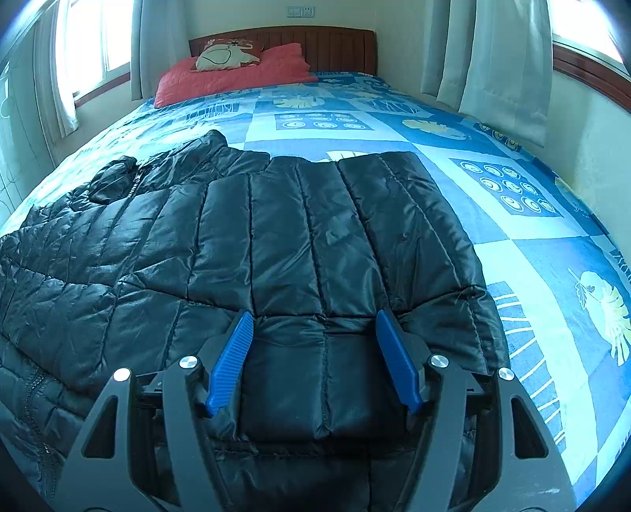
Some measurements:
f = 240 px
The red pillow near x=236, y=75 — depth? Use a full sentence.
Measured from the camera, the red pillow near x=236, y=75 is 82.2 centimeters away.
Is the bed near x=513, y=221 in front of the zipper near x=135, y=182, as seen from the camera?
yep
In this picture, how far from the camera is point x=459, y=190? Tell me briefly.
The image puts point x=459, y=190 at a depth of 23.0 centimeters.
